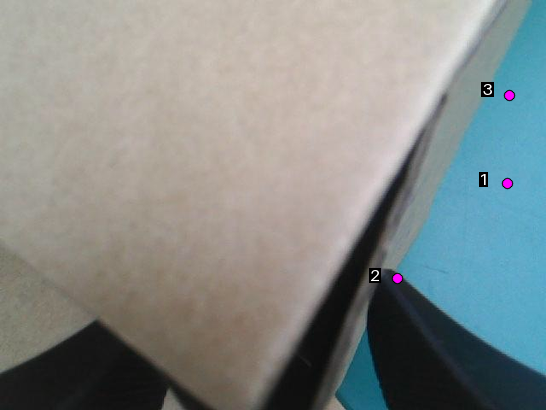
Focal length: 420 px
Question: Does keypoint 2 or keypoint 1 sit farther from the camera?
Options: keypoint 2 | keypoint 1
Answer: keypoint 1

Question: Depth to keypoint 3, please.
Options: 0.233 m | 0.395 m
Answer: 0.233 m

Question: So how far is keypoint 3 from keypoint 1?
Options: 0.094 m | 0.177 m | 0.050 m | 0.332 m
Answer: 0.050 m

